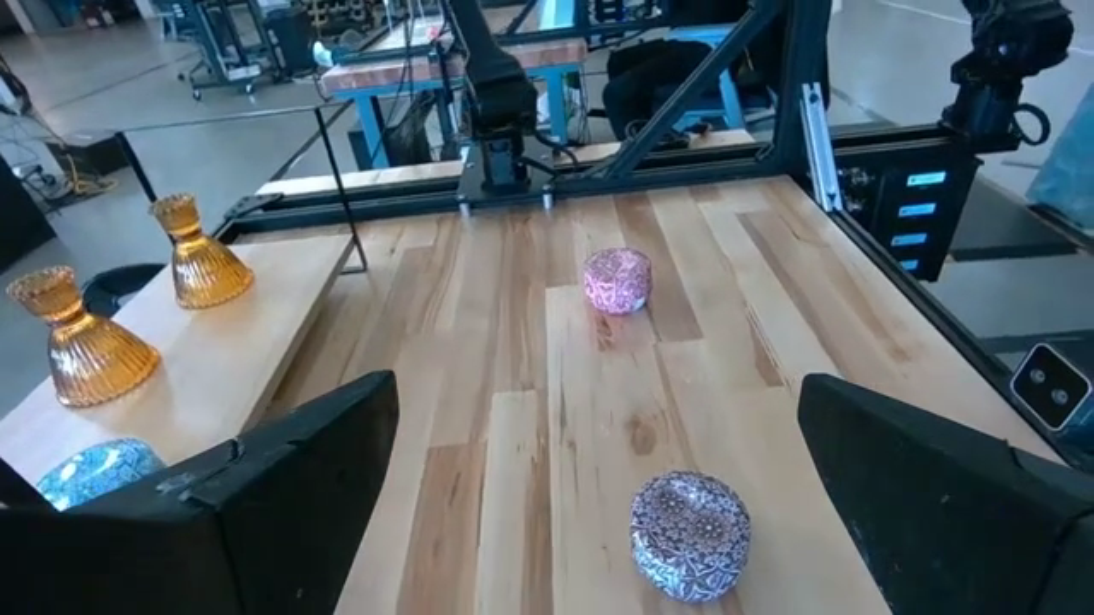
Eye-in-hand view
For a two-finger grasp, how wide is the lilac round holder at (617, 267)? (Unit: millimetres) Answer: approximately 58 mm
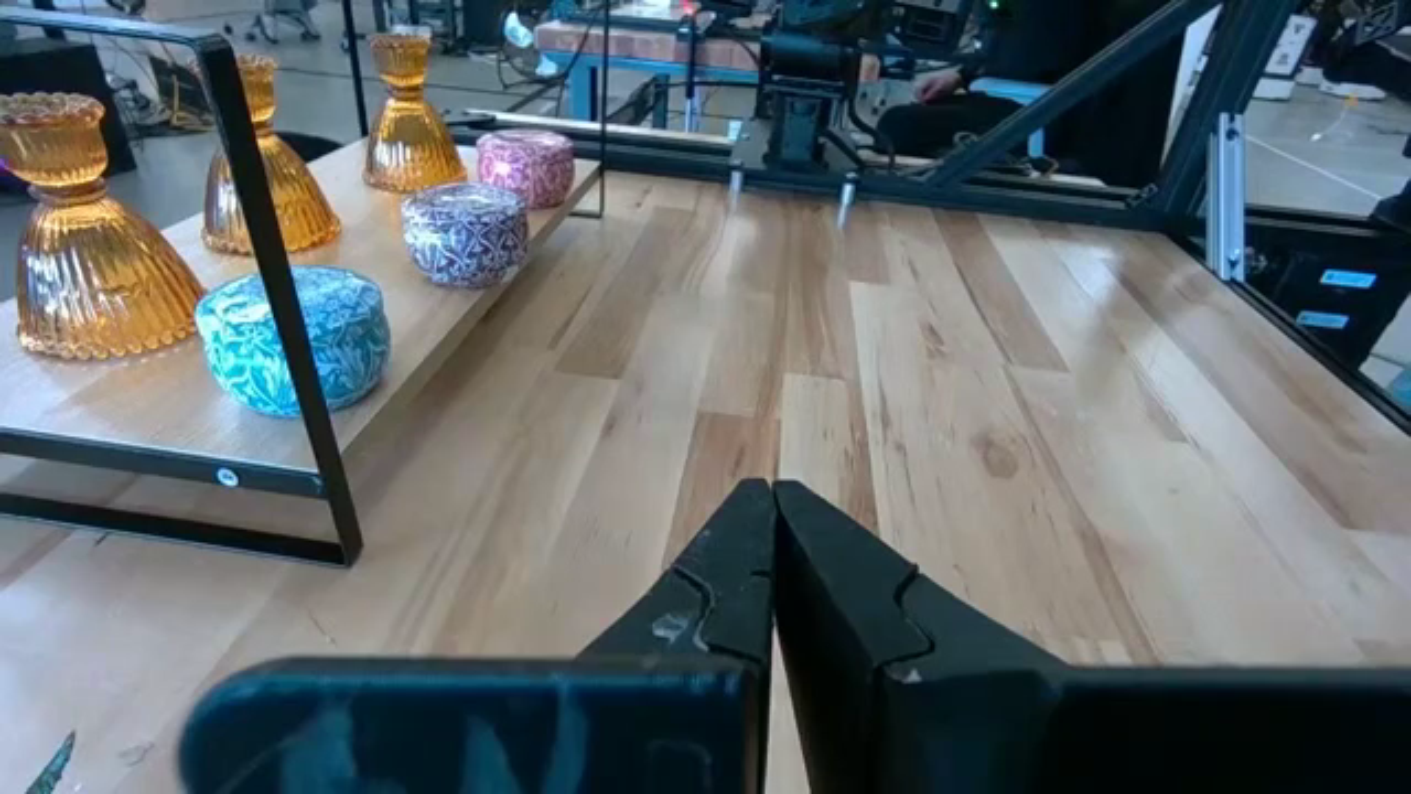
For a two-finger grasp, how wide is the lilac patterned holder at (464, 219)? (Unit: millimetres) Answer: approximately 60 mm
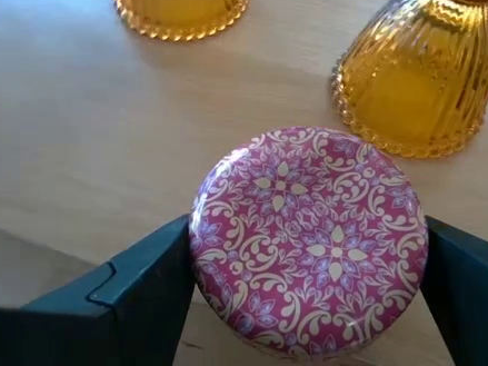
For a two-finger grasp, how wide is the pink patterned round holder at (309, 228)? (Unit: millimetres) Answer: approximately 58 mm
